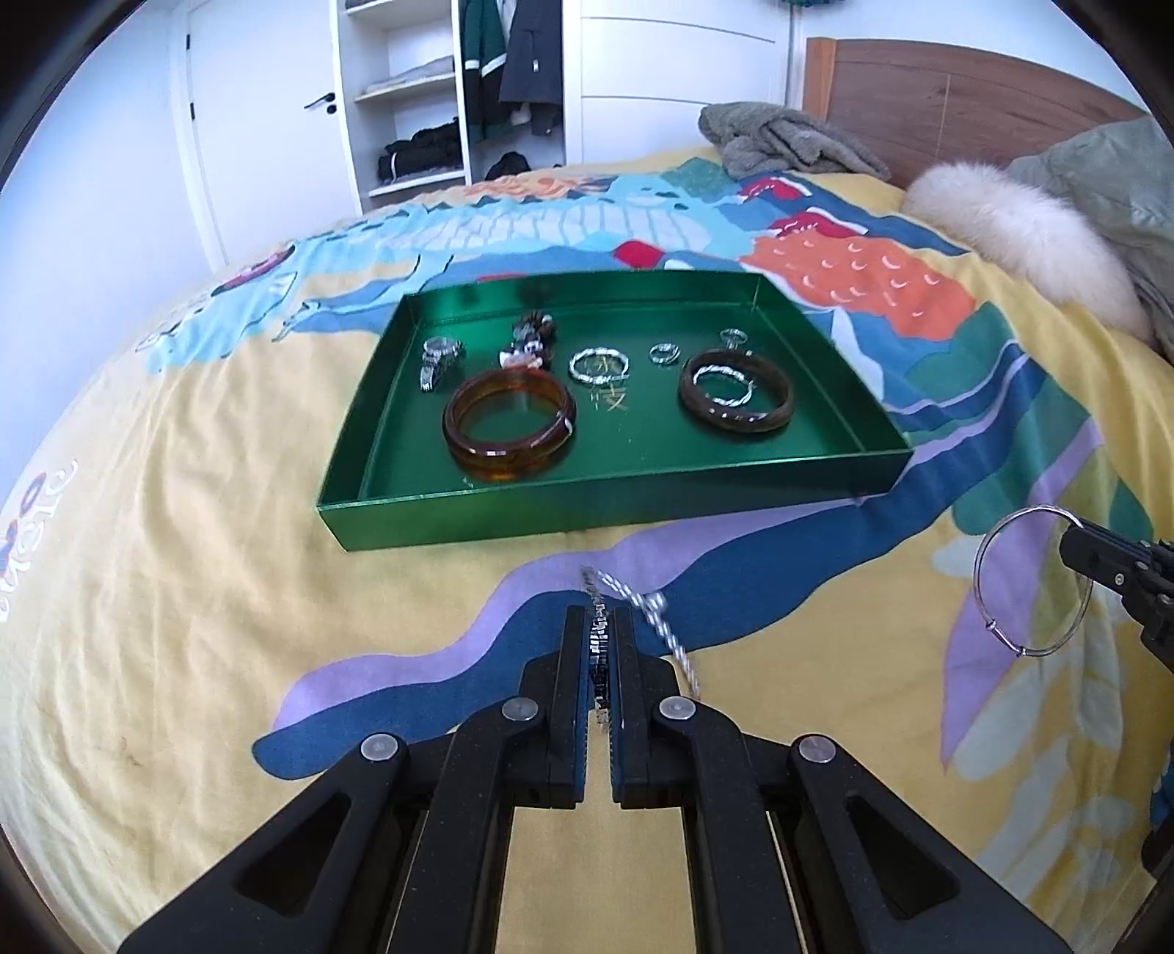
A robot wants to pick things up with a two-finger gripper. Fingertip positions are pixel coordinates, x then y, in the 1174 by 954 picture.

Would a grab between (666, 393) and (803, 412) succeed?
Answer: Yes

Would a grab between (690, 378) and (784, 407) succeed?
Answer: No

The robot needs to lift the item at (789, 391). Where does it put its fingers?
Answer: [[669, 374], [805, 412]]

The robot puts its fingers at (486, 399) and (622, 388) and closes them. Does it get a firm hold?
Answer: No

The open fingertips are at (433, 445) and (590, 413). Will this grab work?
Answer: Yes

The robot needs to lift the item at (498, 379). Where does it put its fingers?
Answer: [[445, 397], [577, 384]]

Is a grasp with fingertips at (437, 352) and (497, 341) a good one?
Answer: No

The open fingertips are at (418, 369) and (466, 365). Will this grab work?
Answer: Yes

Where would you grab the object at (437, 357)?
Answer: [[412, 369], [472, 365]]

